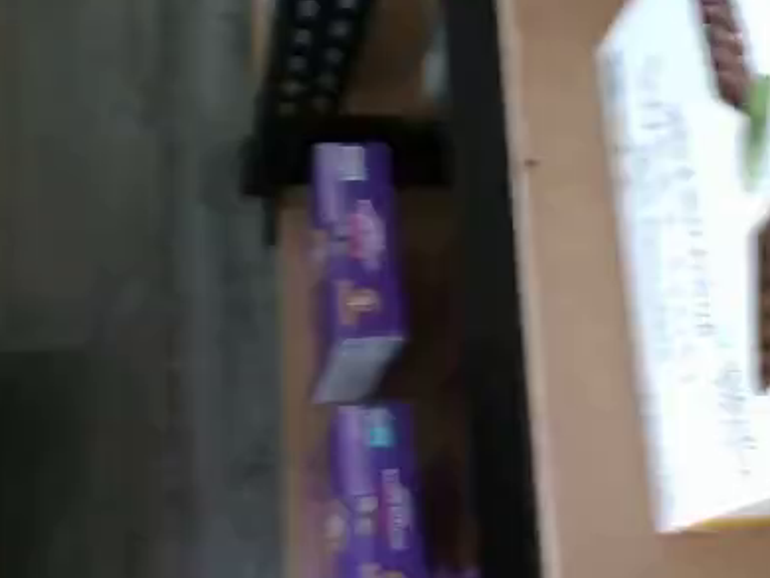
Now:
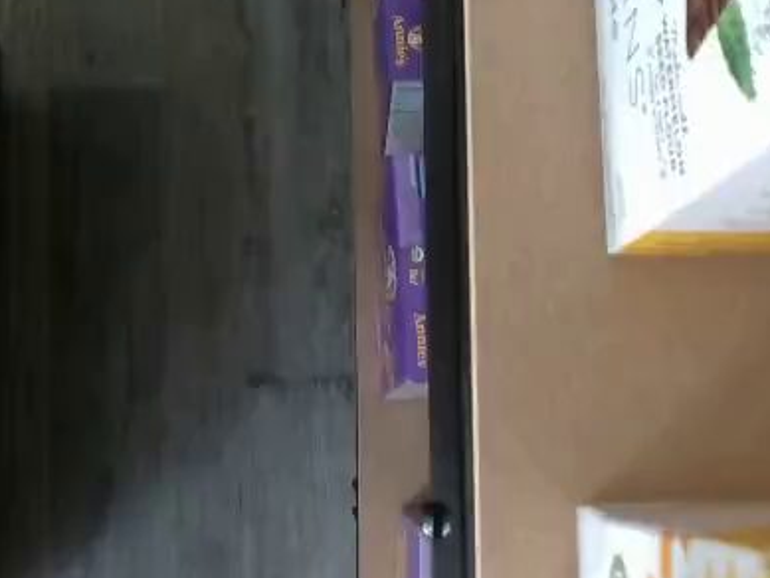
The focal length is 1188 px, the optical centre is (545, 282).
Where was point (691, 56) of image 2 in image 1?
[760, 394]
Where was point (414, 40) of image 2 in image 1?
[365, 302]
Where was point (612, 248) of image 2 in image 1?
[663, 526]
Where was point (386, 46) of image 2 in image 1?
[330, 308]
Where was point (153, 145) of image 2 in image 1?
[77, 403]
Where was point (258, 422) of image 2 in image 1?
out of view
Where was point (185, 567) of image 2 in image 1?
out of view
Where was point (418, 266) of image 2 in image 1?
[368, 517]
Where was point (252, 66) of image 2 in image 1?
[177, 322]
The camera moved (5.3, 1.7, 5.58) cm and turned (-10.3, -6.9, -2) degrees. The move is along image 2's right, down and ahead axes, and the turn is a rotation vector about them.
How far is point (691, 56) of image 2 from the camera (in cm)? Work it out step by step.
Match in image 1: (760, 394)
Lens distortion: small
With the camera's turn undone = (760, 394) rotated by (10.3, 6.9, 2) degrees = (911, 190)
Shift in x = 911 − 691 = 220 px
Pixels from centre = 911 − 545 = 366 px
Depth = (focal length × move right − pixels from centre × move ahead) ÷ shift = (1188 × 5.3 − 366 × 5.58) ÷ 220 = (6296.4 − 2042.28) ÷ 220 = 4254.12 ÷ 220 = 19.3 cm
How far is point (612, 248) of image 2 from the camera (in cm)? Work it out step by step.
Match in image 1: (663, 526)
Lens distortion: small
With the camera's turn undone = (663, 526) rotated by (10.3, 6.9, 2) degrees = (801, 318)
Shift in x = 801 − 612 = 189 px
Pixels from centre = 801 − 545 = 256 px
Depth = (focal length × move right − pixels from centre × move ahead) ÷ shift = (1188 × 5.3 − 256 × 5.58) ÷ 189 = (6296.4 − 1428.48) ÷ 189 = 4867.92 ÷ 189 = 25.8 cm
